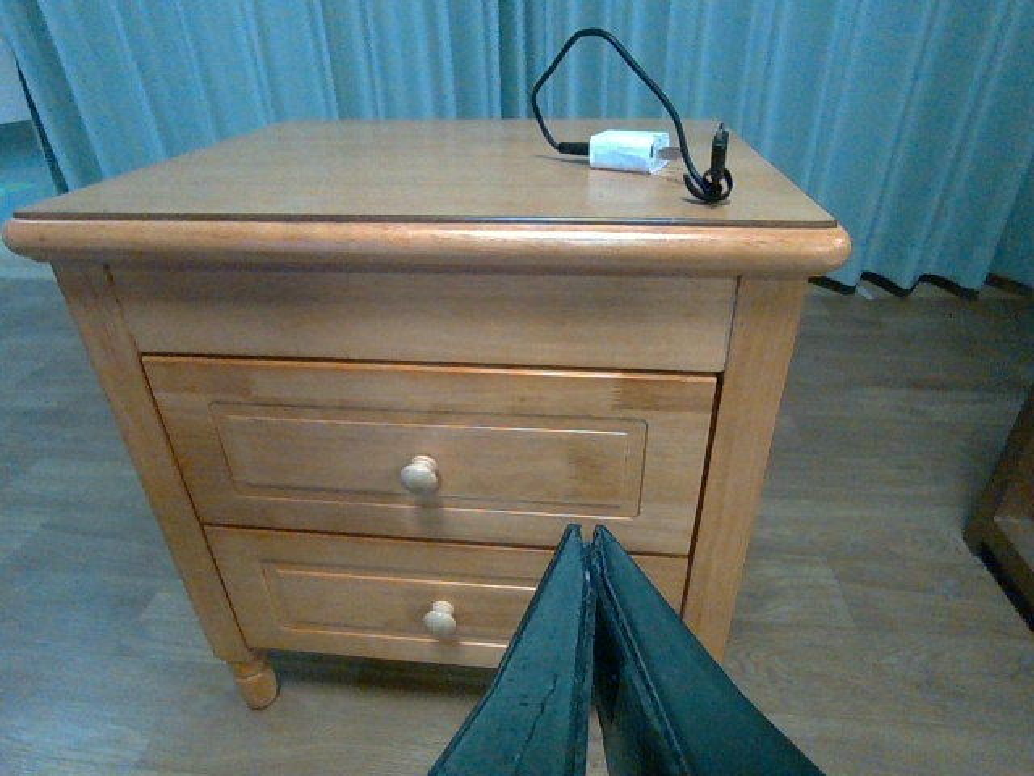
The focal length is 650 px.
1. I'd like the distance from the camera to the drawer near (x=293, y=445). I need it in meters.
0.436 meters
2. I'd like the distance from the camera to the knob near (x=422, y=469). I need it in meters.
0.414 meters
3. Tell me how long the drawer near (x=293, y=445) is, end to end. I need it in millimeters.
362 millimeters
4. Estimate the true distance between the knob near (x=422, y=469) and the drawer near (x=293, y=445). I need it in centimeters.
9.5 centimeters
